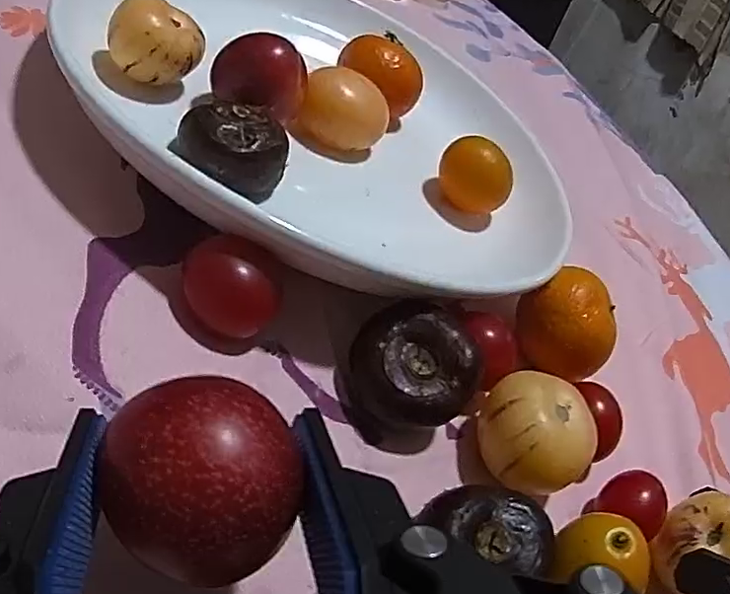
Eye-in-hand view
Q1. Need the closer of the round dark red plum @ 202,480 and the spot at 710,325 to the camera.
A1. round dark red plum @ 202,480

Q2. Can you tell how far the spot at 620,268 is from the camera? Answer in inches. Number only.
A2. 14.0

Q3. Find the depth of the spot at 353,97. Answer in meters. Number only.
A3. 0.253

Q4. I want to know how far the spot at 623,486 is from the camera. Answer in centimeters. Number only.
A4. 20.0

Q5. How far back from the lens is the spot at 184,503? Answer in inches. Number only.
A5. 3.5

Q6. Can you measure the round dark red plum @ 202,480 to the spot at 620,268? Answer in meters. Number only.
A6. 0.325

